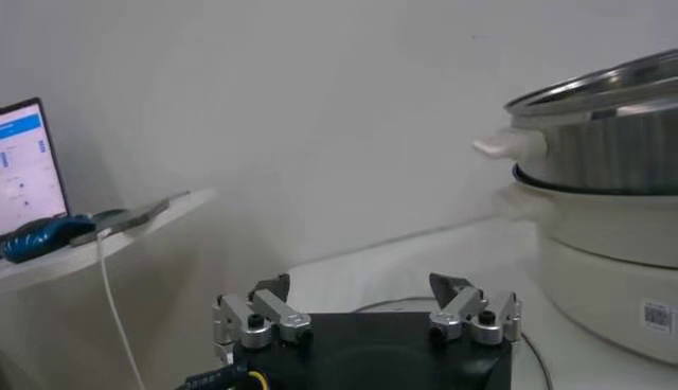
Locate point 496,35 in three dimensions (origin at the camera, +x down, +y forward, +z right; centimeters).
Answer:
(-27.5, 58.5, 26.1)

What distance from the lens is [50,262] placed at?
0.33m

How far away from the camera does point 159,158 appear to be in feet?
2.30

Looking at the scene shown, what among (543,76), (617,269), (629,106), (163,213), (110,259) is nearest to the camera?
(629,106)

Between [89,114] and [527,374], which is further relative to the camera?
[89,114]

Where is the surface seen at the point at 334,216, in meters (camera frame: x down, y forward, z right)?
(0.037, 0.695, -0.016)

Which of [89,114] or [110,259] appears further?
[110,259]

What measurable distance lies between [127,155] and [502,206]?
70.7cm

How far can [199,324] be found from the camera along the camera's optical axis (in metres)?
0.79

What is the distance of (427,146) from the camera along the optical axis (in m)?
0.64

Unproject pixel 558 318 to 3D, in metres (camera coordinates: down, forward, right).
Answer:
(0.124, 0.356, 0.223)

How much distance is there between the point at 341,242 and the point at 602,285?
1.558 feet

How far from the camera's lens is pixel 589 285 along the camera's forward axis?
0.976 feet

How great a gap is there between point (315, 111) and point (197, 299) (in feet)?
1.60

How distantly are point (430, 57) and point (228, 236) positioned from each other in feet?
1.72

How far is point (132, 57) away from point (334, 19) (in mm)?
393

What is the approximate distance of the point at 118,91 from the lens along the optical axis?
0.68m

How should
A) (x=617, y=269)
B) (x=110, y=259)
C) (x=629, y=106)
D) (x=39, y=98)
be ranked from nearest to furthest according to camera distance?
(x=629, y=106), (x=617, y=269), (x=39, y=98), (x=110, y=259)

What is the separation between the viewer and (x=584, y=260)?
0.968 feet

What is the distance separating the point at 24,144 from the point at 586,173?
885 millimetres

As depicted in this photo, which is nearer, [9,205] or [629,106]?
[629,106]

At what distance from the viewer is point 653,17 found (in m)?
0.56

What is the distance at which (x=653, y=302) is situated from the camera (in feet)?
0.83
